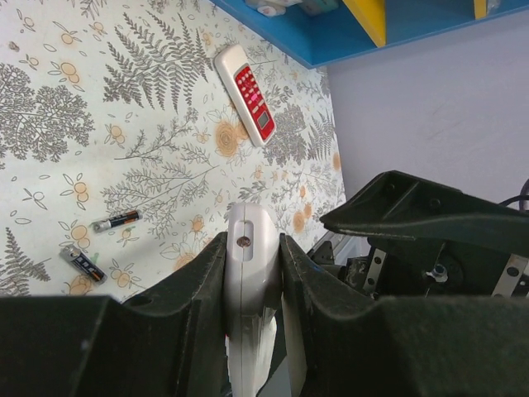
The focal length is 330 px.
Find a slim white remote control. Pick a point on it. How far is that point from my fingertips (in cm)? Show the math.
Where the fingertips would meet: pixel (255, 240), depth ≈ 14.9 cm
Slim white remote control: pixel (232, 64), depth ≈ 40.1 cm
Ahead = object depth - fingertip depth = 40.1 - 14.9 = 25.2 cm
Right of the fingertips ≈ -3.0 cm
Down from the fingertips ≈ -18.9 cm
Straight-line distance = √(ahead² + right² + down²) = √(25.2² + (-3.0)² + (-18.9)²) = 31.6 cm
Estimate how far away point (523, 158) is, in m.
0.589
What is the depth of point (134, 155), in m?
0.306
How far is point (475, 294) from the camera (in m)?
0.218
